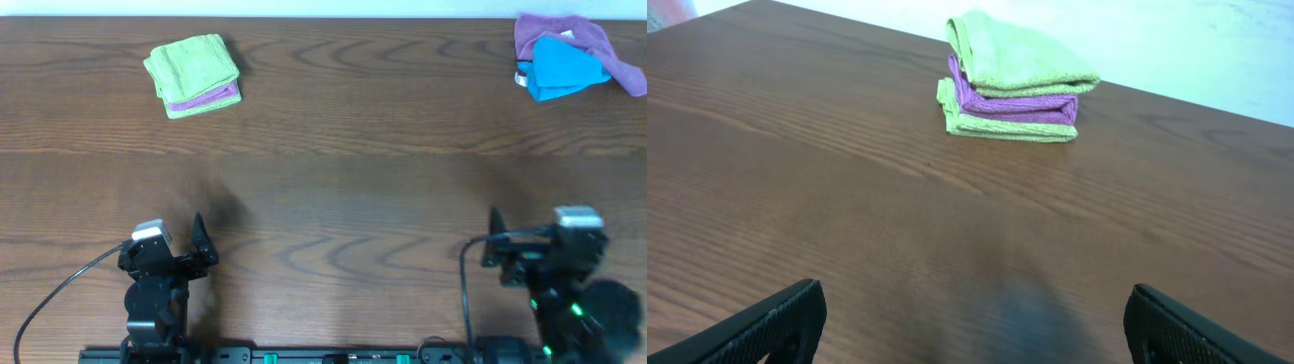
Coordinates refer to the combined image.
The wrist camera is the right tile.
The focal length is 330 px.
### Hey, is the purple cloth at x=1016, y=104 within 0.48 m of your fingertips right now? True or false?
True

